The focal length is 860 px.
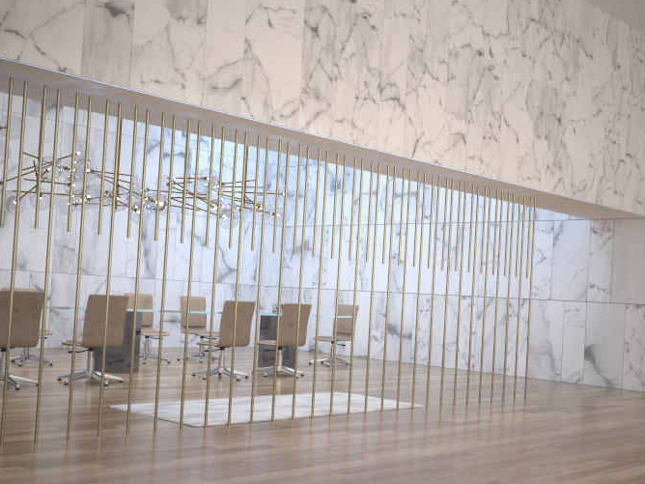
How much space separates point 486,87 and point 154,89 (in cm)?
421

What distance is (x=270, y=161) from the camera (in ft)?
57.9

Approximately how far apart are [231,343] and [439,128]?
396cm

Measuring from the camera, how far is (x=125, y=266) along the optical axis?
15265 millimetres

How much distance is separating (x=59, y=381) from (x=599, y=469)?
20.1 ft

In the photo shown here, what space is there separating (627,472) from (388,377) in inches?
256

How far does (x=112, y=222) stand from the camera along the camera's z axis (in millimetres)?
6346

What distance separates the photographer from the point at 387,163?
877 cm

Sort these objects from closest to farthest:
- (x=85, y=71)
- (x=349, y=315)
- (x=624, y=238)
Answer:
1. (x=85, y=71)
2. (x=624, y=238)
3. (x=349, y=315)

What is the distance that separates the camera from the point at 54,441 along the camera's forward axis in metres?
5.96

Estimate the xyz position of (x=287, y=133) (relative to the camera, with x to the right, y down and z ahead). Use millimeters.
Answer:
(-303, -935, 7479)

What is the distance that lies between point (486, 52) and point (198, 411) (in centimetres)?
482

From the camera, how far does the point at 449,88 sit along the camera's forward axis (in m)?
8.76

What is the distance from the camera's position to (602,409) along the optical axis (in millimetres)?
9647

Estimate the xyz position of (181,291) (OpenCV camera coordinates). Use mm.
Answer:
(-2640, 924, 16087)

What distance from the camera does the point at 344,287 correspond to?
16455 mm

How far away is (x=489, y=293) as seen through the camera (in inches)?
554

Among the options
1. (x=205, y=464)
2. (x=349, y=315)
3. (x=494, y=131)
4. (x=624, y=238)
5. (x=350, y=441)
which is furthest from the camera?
(x=349, y=315)

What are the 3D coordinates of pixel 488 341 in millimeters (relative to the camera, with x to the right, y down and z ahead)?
(2735, 1642, 14000)

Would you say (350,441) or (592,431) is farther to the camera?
(592,431)

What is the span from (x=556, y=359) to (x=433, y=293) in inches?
194

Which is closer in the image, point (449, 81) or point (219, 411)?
point (219, 411)
